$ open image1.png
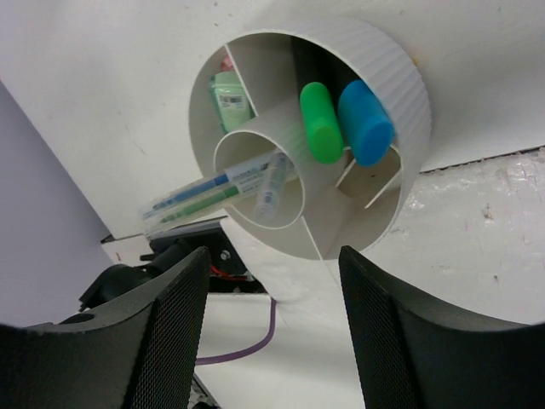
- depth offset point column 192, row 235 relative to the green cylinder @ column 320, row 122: 31.7 centimeters
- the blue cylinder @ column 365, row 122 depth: 14.7 centimeters
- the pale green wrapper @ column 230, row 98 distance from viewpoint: 19.8 centimeters
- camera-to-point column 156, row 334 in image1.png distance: 8.7 centimeters
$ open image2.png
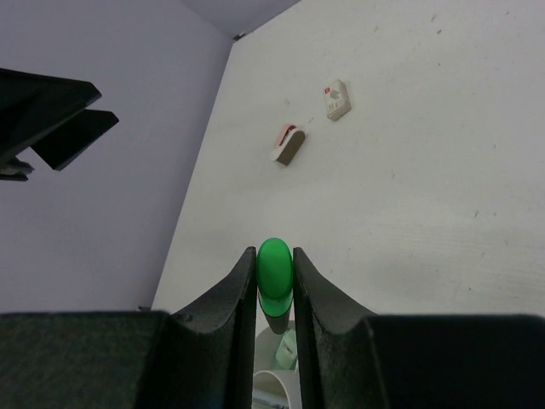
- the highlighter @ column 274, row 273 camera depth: 12.5 centimeters
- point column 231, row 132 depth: 71.4 centimeters
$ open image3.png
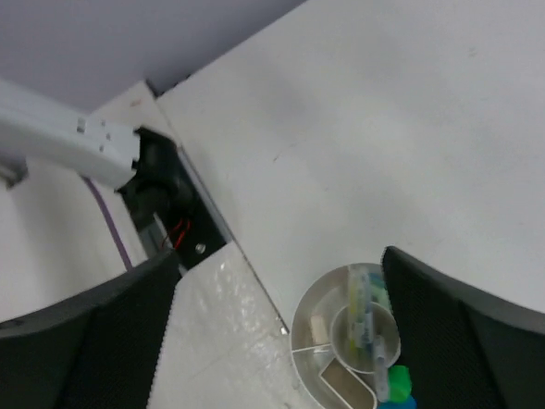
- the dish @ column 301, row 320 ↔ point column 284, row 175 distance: 23.0 centimeters
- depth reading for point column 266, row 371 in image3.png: 43.6 centimeters
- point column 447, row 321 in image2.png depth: 3.4 centimeters
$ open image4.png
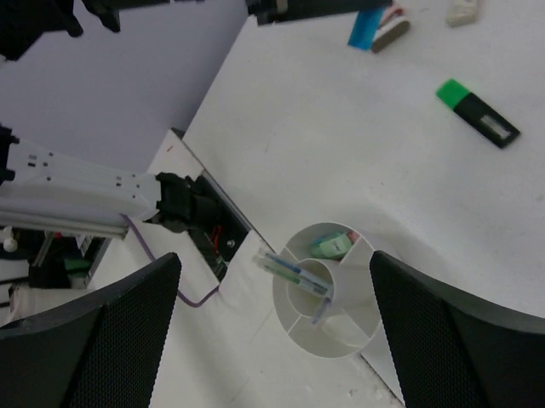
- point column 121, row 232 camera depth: 86.7 centimeters
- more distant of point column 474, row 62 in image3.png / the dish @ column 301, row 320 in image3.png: Point column 474, row 62 in image3.png
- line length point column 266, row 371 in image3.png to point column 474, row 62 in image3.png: 53.2 centimeters
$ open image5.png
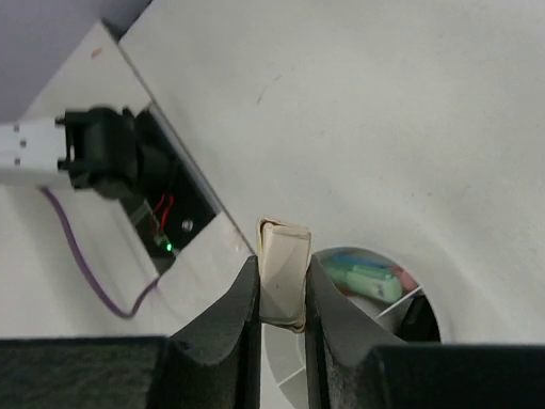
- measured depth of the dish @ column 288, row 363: 36.6 centimeters
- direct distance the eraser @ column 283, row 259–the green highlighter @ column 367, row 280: 21.8 centimeters
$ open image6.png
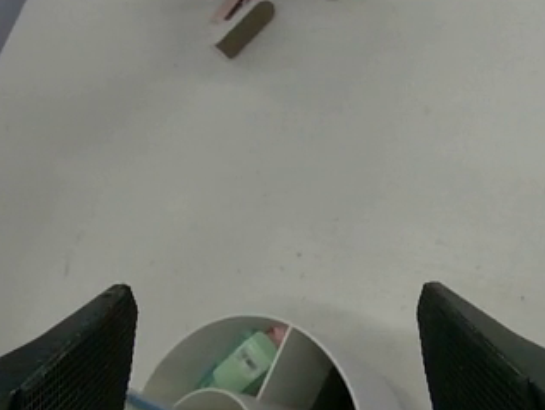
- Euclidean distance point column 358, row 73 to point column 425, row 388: 23.7 centimeters
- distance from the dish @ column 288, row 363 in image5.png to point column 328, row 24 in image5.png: 37.0 centimeters
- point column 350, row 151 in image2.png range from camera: 44.1 centimeters
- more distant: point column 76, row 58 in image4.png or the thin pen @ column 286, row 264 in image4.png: Point column 76, row 58 in image4.png
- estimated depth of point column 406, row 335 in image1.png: 7.6 centimeters
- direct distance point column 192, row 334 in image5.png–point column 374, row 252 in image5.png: 26.6 centimeters
